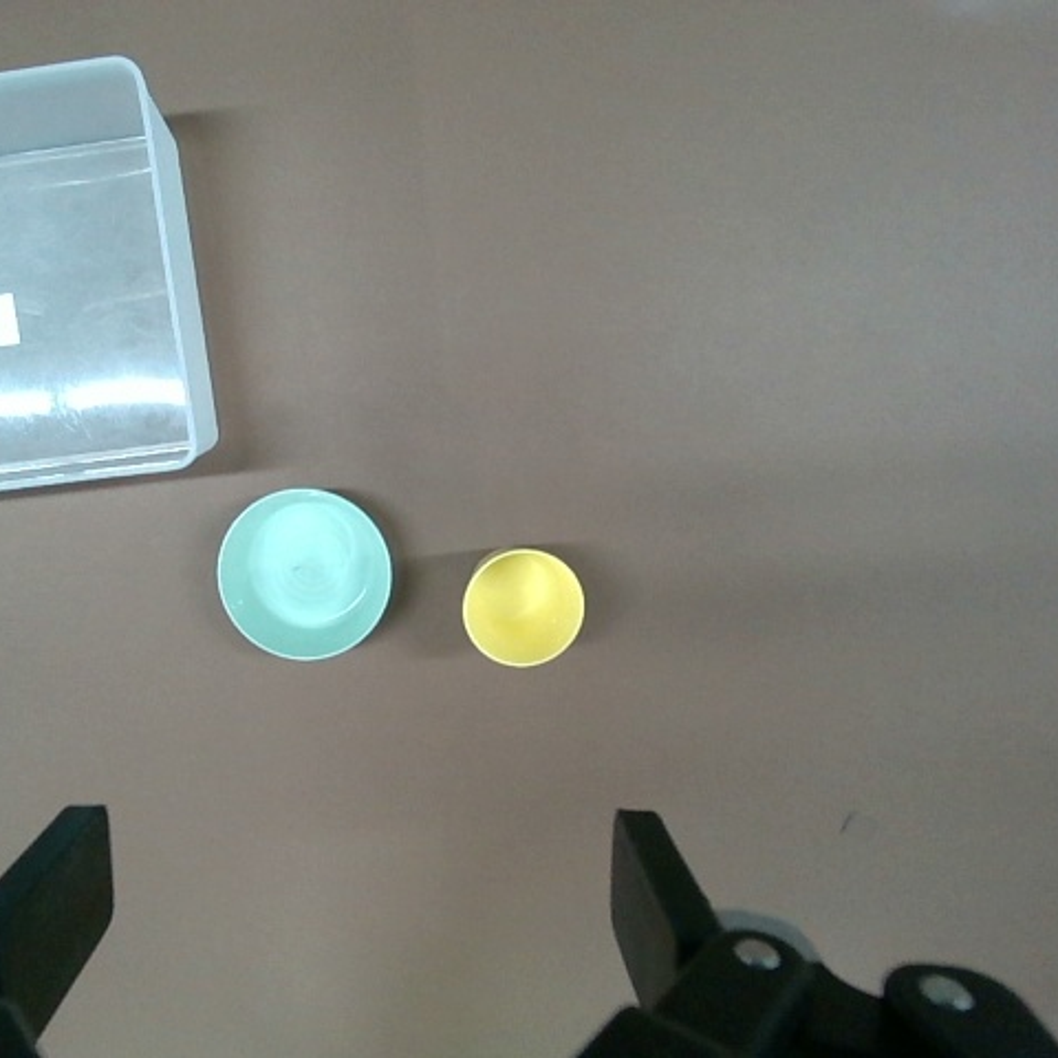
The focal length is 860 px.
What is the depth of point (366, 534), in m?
0.614
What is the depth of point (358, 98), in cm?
58.6
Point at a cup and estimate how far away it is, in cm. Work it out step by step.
Pixel: (523, 600)
Endpoints: (463, 608), (583, 608)
Size in the image = 583 - 463 = 120 px
Real size ≈ 8.5 cm
Distance from the camera = focal length × real size / size in the image = 860 × 8.5 / 120 = 60.9 cm
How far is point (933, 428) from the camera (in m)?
0.609
